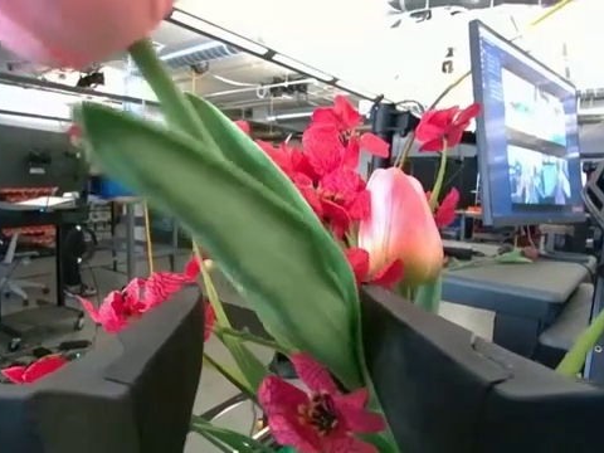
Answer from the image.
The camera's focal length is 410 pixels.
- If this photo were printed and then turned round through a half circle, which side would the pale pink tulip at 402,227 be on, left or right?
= left
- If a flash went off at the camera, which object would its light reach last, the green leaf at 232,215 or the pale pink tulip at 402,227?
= the pale pink tulip
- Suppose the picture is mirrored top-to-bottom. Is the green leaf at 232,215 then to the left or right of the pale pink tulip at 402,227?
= left
